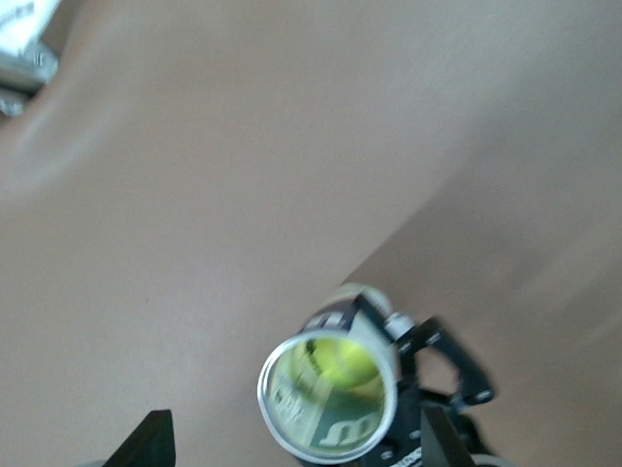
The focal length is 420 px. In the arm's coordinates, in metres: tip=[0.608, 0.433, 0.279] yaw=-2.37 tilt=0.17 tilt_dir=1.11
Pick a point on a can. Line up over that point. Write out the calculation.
Can: pixel (326, 400)
Where the gripper would land: (336, 322)
Offset right in the image ≈ -0.008 m
Offset up in the image ≈ -0.059 m
Image right, in the arm's axes = (cos(yaw), sin(yaw)) = (cos(-2.37), sin(-2.37)) = (-0.717, -0.697)
Image up, in the arm's axes = (-sin(yaw), cos(yaw)) = (0.697, -0.717)
Move = offset right * image right + offset up * image up = -0.008 * (-0.717, -0.697) + (-0.059) * (0.697, -0.717) = (-0.035, 0.048) m
New position = tip + move = (0.608, 0.433) + (-0.035, 0.048) = (0.573, 0.481) m
Length of the move = sqrt((-0.035)^2 + 0.048^2) = 0.059 m
Lined up to begin with (within 0.02 m)? 0.059 >= 0.02, so no
